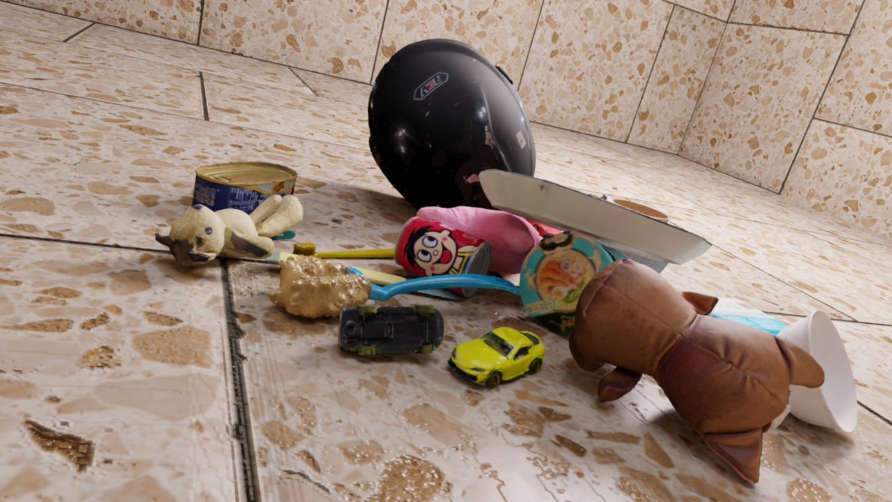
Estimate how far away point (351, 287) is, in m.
0.595
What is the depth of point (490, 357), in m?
0.546
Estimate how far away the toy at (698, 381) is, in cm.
55.7
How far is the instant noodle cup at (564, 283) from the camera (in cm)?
71.5
